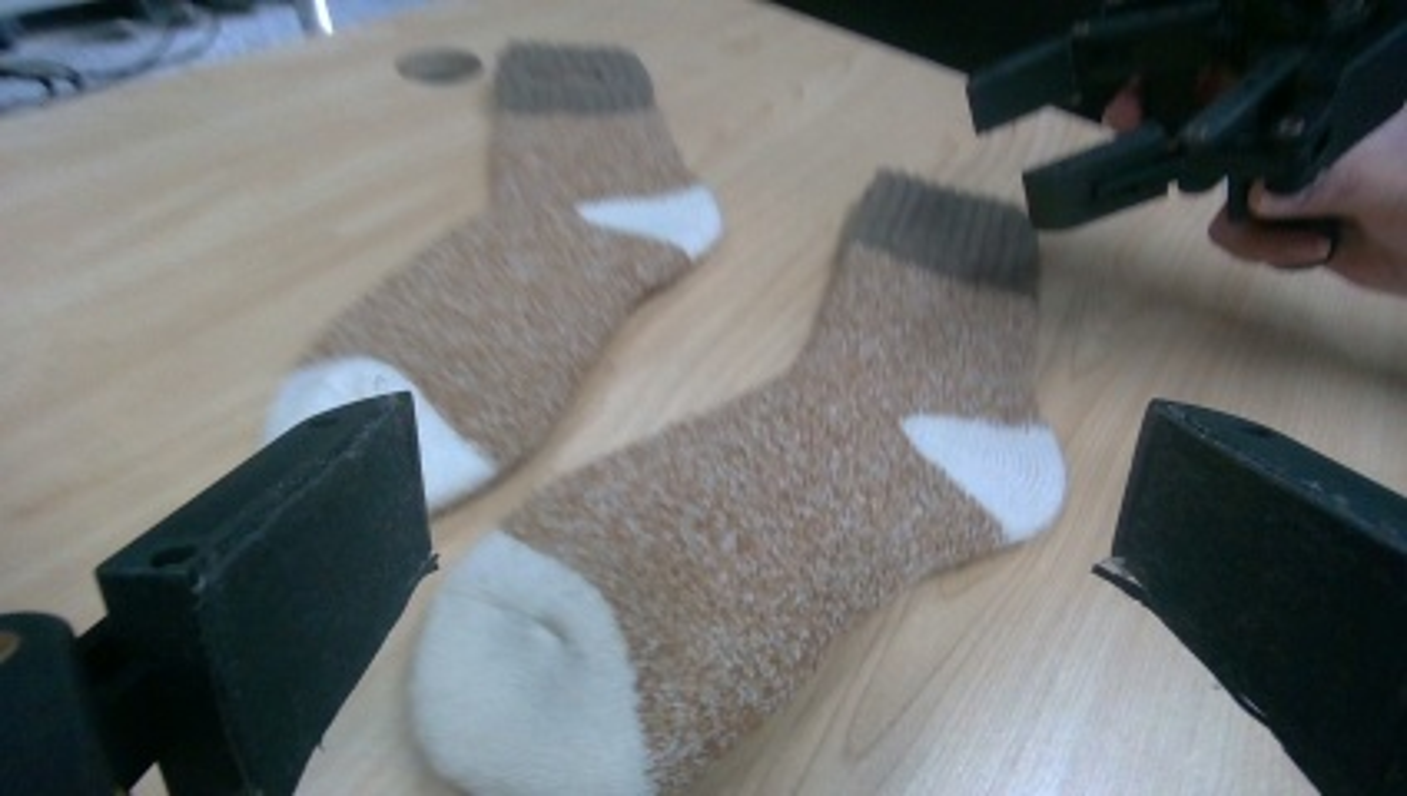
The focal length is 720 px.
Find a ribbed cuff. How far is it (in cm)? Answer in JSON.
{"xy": [960, 233], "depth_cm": 32.8}
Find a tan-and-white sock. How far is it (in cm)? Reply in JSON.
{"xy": [632, 625], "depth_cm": 20.4}
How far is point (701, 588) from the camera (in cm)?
21.3
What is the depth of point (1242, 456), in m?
0.072
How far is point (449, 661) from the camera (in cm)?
19.2
